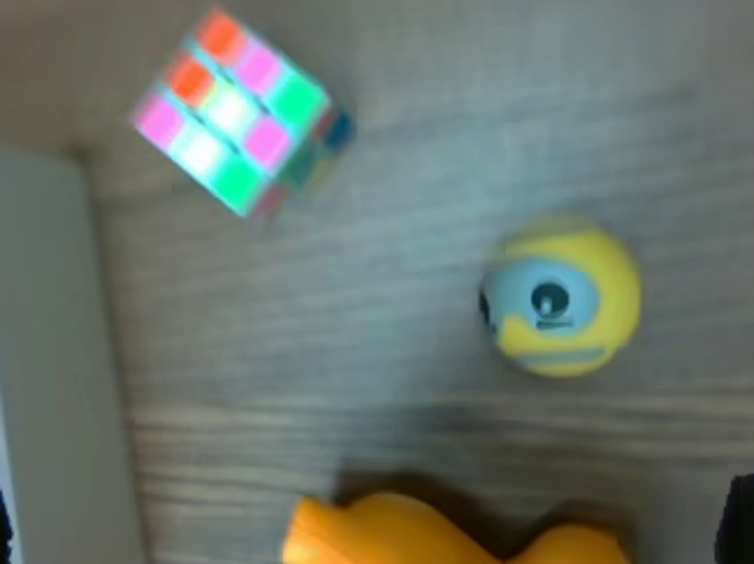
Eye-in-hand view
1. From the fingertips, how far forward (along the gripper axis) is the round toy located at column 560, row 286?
Around 15cm
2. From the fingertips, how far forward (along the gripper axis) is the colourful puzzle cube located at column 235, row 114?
Around 20cm
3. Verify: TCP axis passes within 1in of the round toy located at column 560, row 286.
No
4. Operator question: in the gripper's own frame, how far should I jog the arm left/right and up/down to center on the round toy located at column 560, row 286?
Right 7cm; down 5cm
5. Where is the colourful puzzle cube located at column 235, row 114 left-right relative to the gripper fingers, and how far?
Left 4cm
